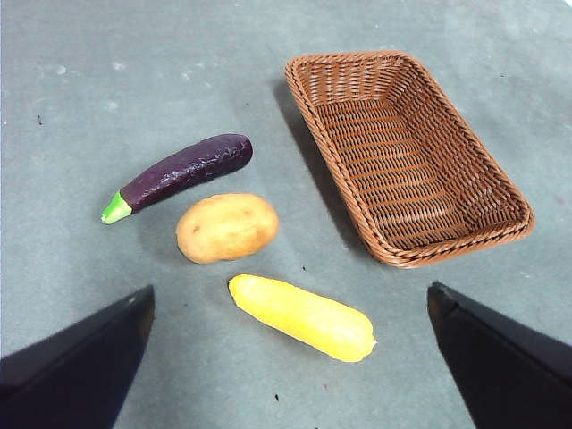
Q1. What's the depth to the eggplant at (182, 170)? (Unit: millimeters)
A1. I'd estimate 410 mm.

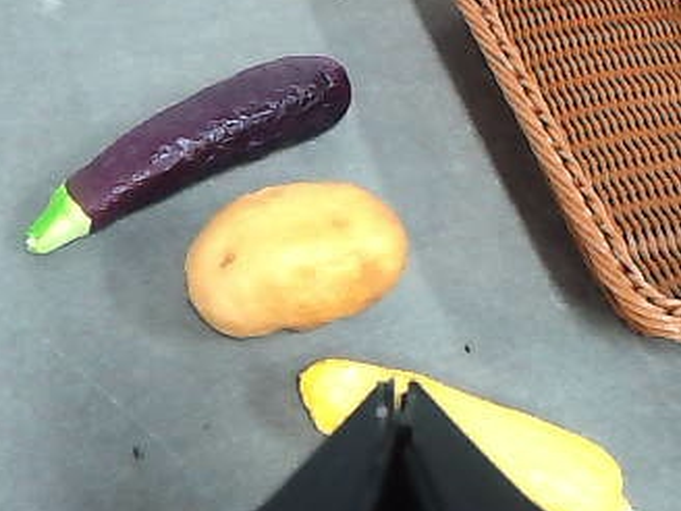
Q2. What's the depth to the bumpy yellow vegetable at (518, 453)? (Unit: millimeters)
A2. I'd estimate 351 mm.

